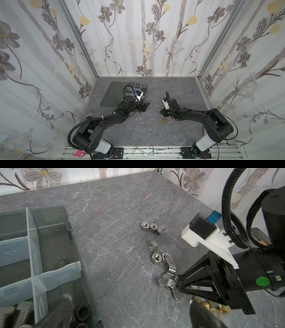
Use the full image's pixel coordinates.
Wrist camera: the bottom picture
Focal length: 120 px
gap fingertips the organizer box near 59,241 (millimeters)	228
